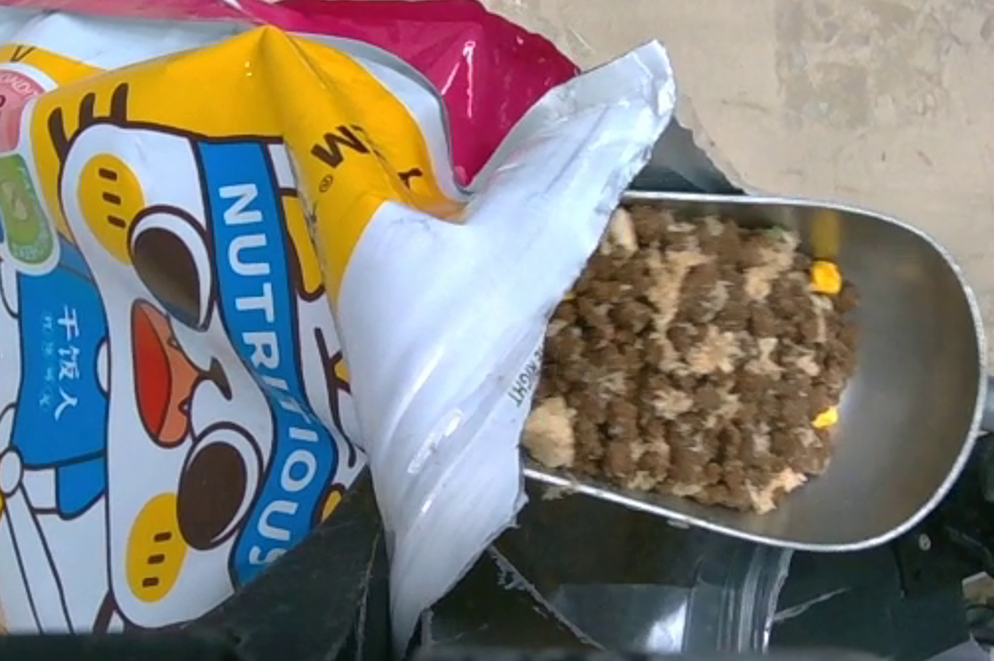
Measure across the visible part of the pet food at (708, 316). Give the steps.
Physical size ≈ 6.8 cm
Opposite edges: (666, 492), (732, 217)
Apparent size = sqrt((732 - 666)^2 + (492 - 217)^2) = 283 px
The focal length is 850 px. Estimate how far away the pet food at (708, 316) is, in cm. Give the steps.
Depth = focal length * physical size / apparent size = 850 * 6.8 / 283 = 20.4 cm
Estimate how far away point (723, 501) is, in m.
0.204
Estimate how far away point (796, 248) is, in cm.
20.7
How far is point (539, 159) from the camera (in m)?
0.125
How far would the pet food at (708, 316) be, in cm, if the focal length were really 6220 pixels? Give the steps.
Depth = focal length * physical size / apparent size = 6220 * 6.8 / 283 = 149.5 cm
